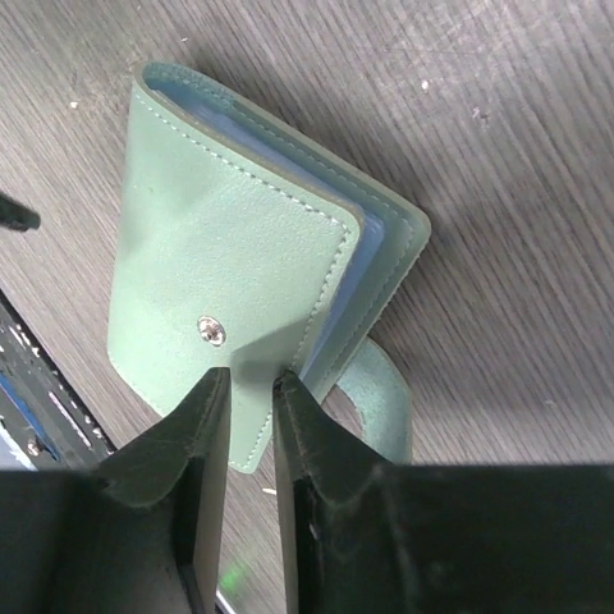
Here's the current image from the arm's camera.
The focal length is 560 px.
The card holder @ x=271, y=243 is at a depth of 12.2 cm.
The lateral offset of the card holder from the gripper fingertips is 0.6 cm right.
